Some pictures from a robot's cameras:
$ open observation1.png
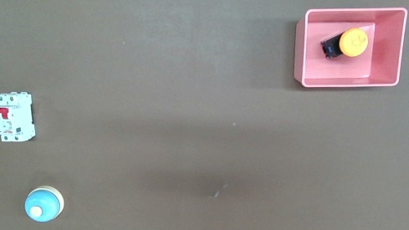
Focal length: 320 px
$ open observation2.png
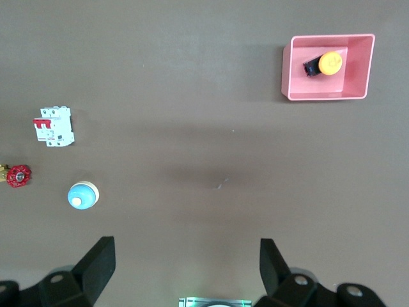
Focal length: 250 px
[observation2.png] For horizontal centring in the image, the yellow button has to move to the left.
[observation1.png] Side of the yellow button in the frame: right.
